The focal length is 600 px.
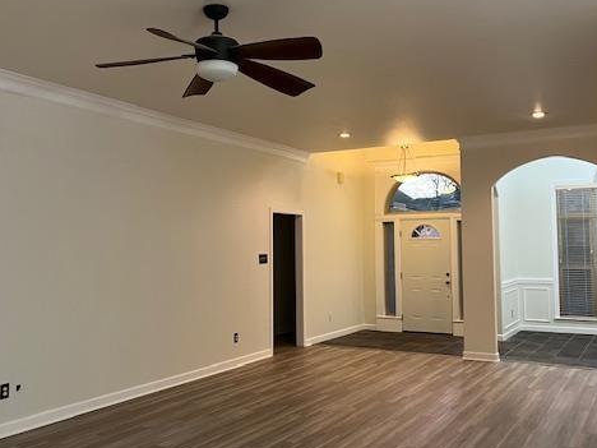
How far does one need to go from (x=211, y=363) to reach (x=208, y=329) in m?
0.38

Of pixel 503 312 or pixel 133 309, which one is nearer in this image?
pixel 133 309

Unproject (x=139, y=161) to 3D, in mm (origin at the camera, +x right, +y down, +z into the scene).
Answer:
(-1573, -619, 5913)

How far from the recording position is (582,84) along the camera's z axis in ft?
17.2

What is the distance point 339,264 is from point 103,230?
491 cm

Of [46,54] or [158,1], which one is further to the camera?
[46,54]

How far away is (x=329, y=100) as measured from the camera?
5.64m

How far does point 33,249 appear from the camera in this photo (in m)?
4.86

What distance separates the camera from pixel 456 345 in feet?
29.0

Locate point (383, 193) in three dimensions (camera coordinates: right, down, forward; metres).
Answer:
(1.46, -0.53, 10.45)

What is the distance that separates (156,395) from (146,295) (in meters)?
0.97

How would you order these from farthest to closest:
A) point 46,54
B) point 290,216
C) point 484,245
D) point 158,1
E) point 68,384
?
point 290,216, point 484,245, point 68,384, point 46,54, point 158,1

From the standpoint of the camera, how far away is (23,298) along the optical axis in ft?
15.6

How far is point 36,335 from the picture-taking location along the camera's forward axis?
191 inches

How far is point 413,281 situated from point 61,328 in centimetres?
643

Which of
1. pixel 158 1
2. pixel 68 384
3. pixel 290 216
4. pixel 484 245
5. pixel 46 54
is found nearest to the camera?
pixel 158 1

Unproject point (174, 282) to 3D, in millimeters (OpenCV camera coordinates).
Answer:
(-1298, 611, 6267)

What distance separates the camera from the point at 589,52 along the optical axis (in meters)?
4.40

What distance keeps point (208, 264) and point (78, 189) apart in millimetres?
1938

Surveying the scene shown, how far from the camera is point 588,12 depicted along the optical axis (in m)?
3.65

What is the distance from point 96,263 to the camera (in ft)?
17.7

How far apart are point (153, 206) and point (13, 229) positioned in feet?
5.16

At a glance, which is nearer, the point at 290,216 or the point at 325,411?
the point at 325,411
